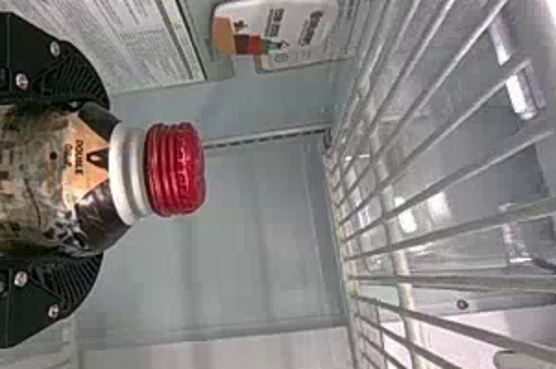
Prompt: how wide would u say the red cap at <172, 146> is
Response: Approximately 0.8 inches.

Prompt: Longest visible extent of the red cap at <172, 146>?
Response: Approximately 1.2 inches.

